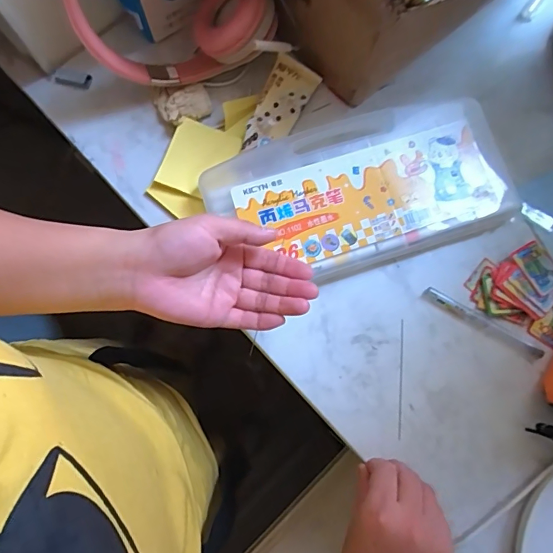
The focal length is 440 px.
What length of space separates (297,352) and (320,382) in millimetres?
35

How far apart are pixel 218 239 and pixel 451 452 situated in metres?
0.283

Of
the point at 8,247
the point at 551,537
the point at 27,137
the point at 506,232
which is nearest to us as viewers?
the point at 8,247

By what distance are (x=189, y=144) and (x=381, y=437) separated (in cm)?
33.7

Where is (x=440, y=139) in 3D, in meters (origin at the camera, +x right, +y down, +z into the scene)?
(0.159, -0.133, 0.428)

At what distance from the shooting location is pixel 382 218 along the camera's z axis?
0.412m

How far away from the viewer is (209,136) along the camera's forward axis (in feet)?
1.485

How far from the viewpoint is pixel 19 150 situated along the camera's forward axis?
117.4 cm

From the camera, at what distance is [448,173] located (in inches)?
16.60

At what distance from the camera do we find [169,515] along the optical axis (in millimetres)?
318

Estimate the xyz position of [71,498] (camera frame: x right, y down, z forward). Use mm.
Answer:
(-100, 108, 216)

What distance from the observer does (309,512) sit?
0.526 meters

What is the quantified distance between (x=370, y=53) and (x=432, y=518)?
1.266ft

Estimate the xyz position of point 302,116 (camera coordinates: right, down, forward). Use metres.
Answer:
(0.027, -0.166, 0.457)

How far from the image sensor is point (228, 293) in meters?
0.350

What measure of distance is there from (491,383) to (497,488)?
9.0 cm

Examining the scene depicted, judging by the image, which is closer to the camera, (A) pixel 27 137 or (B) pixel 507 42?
(B) pixel 507 42

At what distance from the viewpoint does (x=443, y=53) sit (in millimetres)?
476

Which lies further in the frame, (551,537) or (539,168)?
(539,168)

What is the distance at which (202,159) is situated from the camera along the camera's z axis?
1.459 feet

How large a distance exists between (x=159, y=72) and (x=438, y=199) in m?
0.306

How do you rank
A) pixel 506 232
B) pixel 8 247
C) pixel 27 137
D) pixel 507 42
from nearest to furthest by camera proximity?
pixel 8 247
pixel 506 232
pixel 507 42
pixel 27 137
